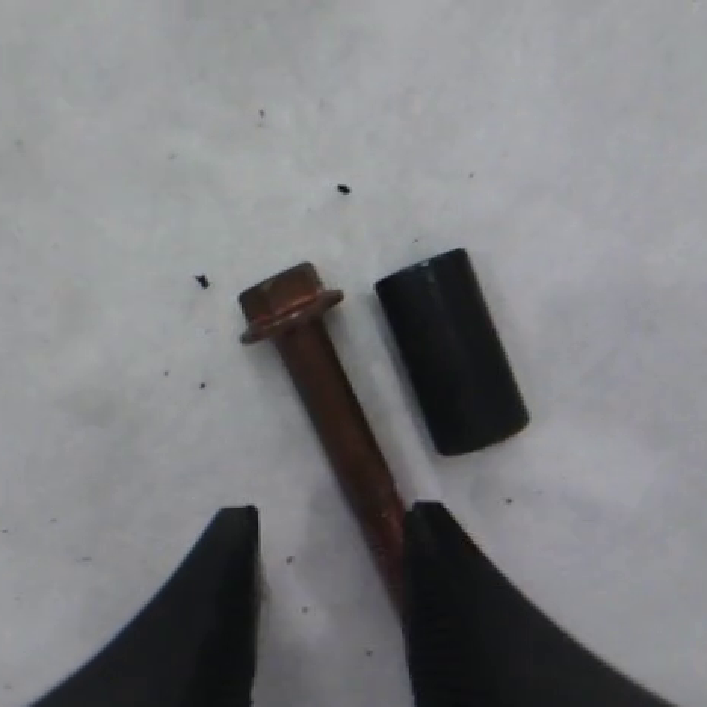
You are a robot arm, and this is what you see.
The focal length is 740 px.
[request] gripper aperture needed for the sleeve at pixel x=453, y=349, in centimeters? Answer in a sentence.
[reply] The estimated width of the sleeve at pixel x=453, y=349 is 1.7 centimeters.
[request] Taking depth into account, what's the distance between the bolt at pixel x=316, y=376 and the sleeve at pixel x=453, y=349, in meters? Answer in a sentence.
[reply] The segment joining the bolt at pixel x=316, y=376 and the sleeve at pixel x=453, y=349 has a length of 0.024 meters.
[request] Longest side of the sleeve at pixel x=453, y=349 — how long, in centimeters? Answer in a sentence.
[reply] The length of the sleeve at pixel x=453, y=349 is about 3.4 centimeters.
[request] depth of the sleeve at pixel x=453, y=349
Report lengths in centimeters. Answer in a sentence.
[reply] The sleeve at pixel x=453, y=349 lies at roughly 12.8 centimeters from the camera.
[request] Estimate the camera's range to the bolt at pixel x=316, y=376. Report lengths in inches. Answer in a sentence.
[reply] The distance from the camera to the bolt at pixel x=316, y=376 is 5.1 inches.
